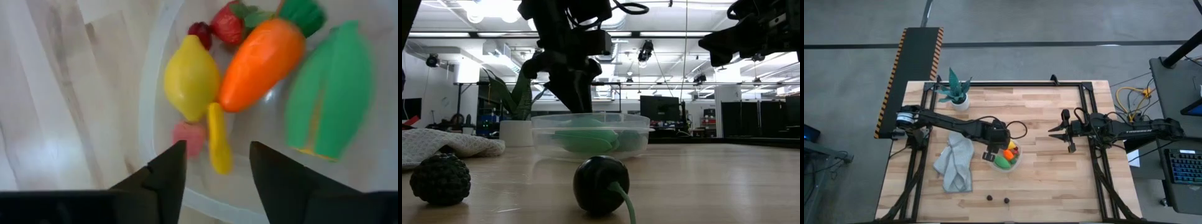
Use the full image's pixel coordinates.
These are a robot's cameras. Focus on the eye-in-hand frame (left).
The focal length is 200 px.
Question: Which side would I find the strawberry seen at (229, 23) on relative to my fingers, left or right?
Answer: Right.

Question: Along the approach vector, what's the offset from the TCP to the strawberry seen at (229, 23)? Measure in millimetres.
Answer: 108 mm.

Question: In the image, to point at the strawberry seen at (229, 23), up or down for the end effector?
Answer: Up.

